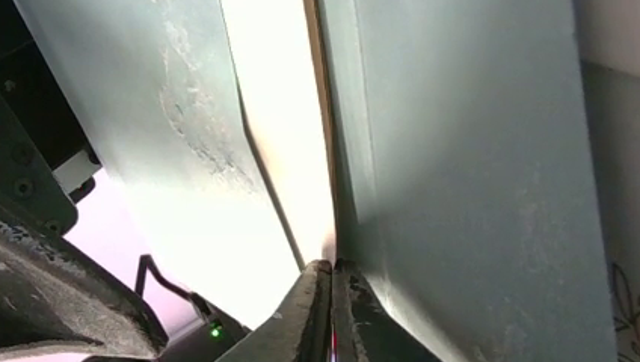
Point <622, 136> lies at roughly 6.4 cm from the camera.
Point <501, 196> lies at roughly 8.4 cm from the camera.
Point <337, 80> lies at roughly 10.8 cm from the camera.
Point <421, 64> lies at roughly 8.6 cm from the camera.
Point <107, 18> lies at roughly 15.7 cm from the camera.
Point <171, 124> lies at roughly 16.9 cm from the camera.
